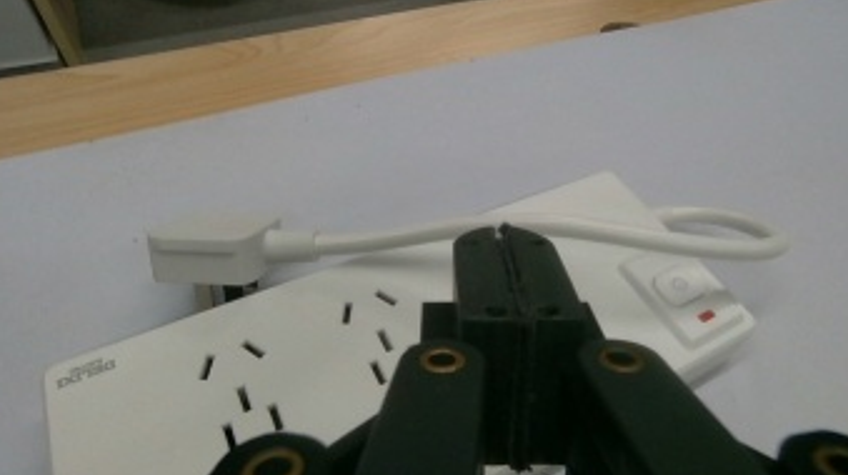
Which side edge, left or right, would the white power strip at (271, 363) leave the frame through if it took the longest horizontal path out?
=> right
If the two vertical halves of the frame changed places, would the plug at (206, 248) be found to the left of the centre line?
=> no
